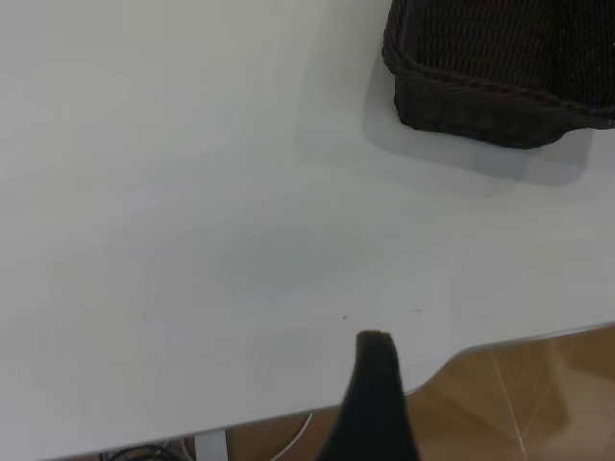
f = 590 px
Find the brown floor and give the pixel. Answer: (538, 403)
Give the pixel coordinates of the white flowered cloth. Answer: I can't find the white flowered cloth in this picture.
